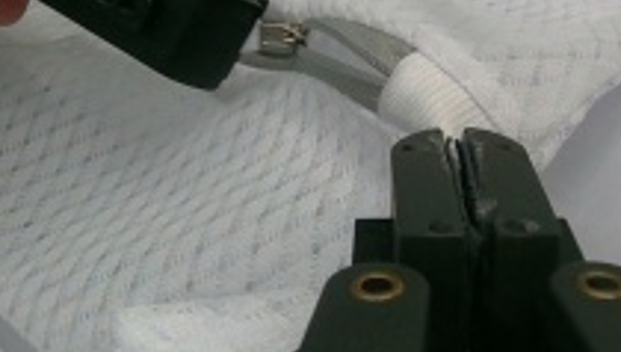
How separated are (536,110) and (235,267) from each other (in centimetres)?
8.7

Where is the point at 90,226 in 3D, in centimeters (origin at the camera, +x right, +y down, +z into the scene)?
(-5.8, 1.3, 18.6)

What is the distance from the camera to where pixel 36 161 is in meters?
0.202

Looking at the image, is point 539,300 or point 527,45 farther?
point 527,45

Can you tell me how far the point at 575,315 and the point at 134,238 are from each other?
13.7 centimetres

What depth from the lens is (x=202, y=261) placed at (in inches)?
6.62

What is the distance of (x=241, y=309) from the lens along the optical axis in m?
0.146

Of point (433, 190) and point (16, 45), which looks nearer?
point (433, 190)

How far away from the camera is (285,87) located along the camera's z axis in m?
0.186

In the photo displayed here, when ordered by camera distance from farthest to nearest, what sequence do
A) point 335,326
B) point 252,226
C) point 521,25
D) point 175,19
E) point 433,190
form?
point 521,25, point 252,226, point 175,19, point 433,190, point 335,326

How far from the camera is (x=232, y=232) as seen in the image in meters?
0.171

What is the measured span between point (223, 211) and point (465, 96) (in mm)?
74

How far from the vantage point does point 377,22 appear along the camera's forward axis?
159 millimetres

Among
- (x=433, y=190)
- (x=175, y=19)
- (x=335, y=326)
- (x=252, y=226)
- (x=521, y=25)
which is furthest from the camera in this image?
(x=521, y=25)

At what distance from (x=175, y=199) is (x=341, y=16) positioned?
2.63 inches

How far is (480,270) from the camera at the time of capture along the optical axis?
0.078 meters

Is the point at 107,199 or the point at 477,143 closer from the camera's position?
the point at 477,143

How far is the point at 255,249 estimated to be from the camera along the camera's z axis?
0.166 metres

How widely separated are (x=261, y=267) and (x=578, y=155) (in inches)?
3.62

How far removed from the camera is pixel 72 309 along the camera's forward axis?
16.9cm

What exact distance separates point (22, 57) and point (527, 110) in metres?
0.164

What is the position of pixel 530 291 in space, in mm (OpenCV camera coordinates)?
(26, 14, 74)

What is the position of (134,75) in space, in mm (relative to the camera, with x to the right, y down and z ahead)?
(-54, -32, 212)
